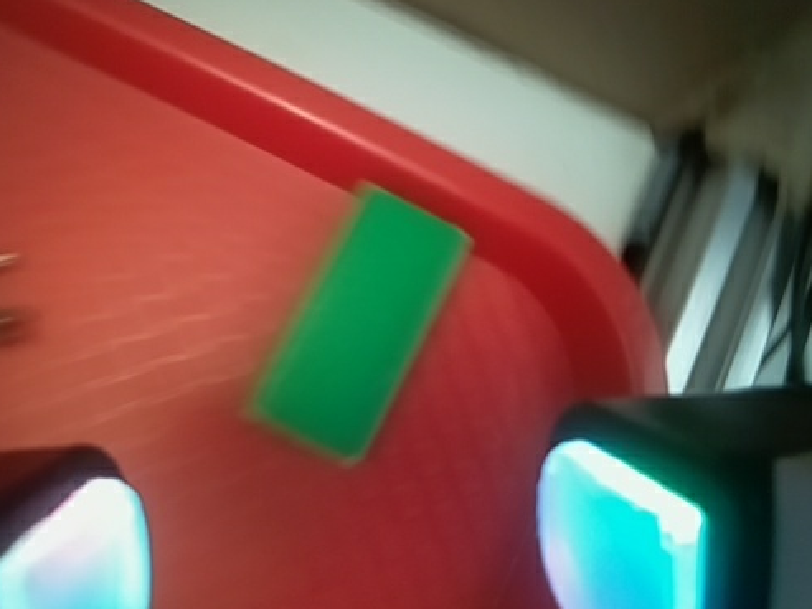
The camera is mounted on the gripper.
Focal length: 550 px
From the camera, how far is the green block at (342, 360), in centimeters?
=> 13
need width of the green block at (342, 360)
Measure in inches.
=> 1
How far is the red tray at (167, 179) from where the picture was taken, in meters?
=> 0.14
